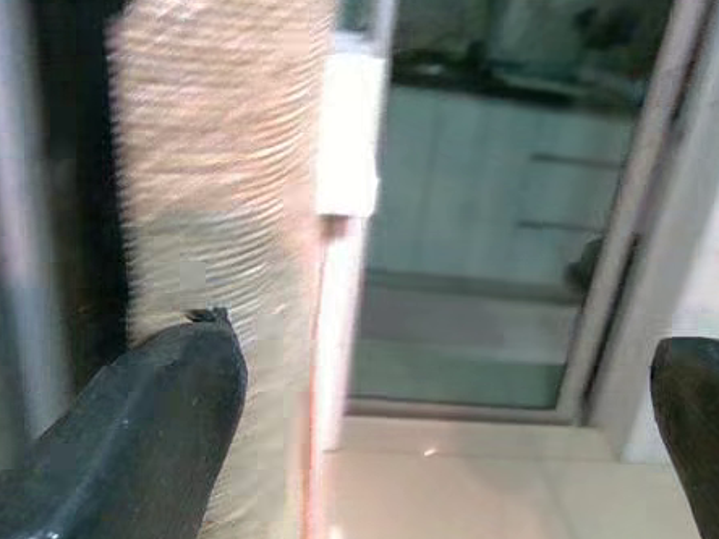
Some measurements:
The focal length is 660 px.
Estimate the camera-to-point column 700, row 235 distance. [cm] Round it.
It's 107 centimetres away.
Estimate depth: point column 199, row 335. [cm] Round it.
The depth is 9 centimetres.
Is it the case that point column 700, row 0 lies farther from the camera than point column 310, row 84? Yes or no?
Yes
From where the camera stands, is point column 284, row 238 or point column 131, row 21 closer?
Point column 131, row 21 is closest.
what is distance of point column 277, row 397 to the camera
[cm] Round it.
It's 12 centimetres away.
